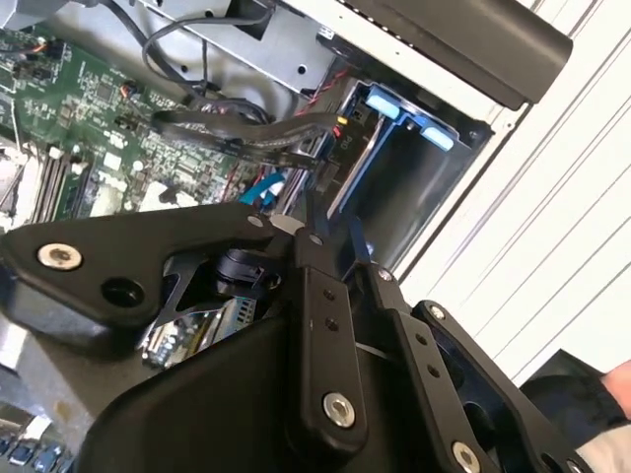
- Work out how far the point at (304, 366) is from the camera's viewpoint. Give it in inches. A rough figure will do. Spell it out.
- three inches
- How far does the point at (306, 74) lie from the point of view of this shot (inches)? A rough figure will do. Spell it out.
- nine inches
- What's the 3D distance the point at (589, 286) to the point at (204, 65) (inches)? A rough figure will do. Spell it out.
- seventeen inches
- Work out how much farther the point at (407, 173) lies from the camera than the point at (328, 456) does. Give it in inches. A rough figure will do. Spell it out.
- eight inches
